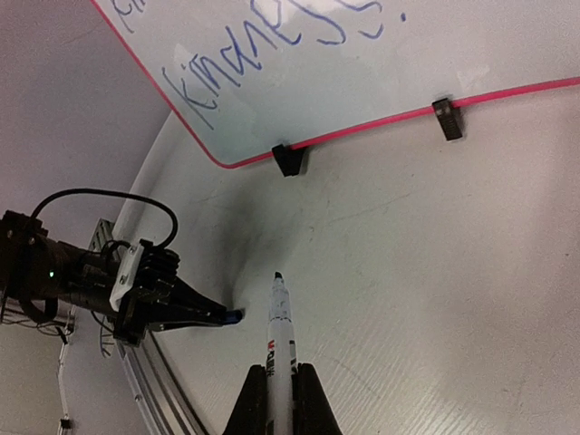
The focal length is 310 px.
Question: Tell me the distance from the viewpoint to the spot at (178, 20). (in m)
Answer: Looks like 0.231m.

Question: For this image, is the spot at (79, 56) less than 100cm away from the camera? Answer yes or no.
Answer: yes

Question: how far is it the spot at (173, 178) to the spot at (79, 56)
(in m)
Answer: Roughly 0.381m.

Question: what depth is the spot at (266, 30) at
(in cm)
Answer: Roughly 21.4cm from the viewpoint.

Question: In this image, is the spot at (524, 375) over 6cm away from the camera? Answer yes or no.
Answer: yes

